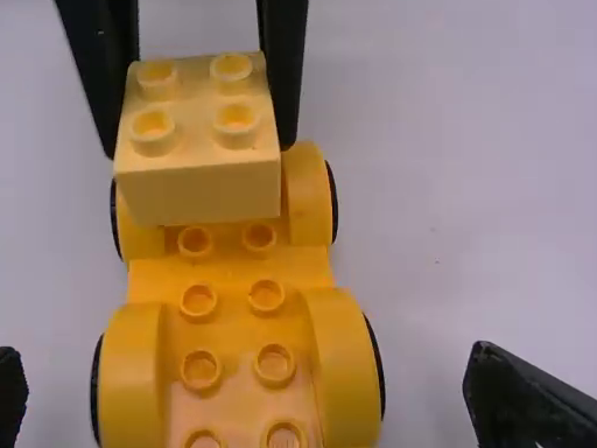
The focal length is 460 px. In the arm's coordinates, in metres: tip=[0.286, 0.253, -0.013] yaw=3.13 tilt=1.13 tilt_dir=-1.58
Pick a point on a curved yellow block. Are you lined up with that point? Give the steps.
Curved yellow block: pixel (344, 363)
Going straight down, the gripper lands at: (243, 375)
Offset right in the image ≈ 0.020 m
Offset up in the image ≈ -0.001 m
Image right, in the arm's axes = (cos(yaw), sin(yaw)) = (cos(3.13), sin(3.13)) = (-1.000, 0.012)
Image up, in the arm's axes = (-sin(yaw), cos(yaw)) = (-0.012, -1.000)
Move = offset right × image right + offset up × image up = 0.020 × (-1.000, 0.012) + (-0.001) × (-0.012, -1.000) = (-0.020, 0.001) m
New position = tip + move = (0.286, 0.253) + (-0.020, 0.001) = (0.266, 0.254) m
Length of the move = √((-0.020)² + 0.001²) = 0.02002 m
Lined up (within 0.02 m)? 0.02002 ≥ 0.02, so no
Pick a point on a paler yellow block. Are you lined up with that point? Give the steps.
Paler yellow block: pixel (198, 149)
Going straight down, the gripper lands at: (243, 375)
Offset right in the image ≈ -0.008 m
Offset up in the image ≈ 0.033 m
Image right, in the arm's axes = (cos(yaw), sin(yaw)) = (cos(3.13), sin(3.13)) = (-1.000, 0.012)
Image up, in the arm's axes = (-sin(yaw), cos(yaw)) = (-0.012, -1.000)
Move = offset right × image right + offset up × image up = -0.008 × (-1.000, 0.012) + 0.033 × (-0.012, -1.000) = (0.008, -0.033) m
New position = tip + move = (0.286, 0.253) + (0.008, -0.033) = (0.294, 0.220) m
Length of the move = √(0.008² + (-0.033)²) = 0.034 m
Lined up (within 0.02 m)? 0.034 ≥ 0.02, so no
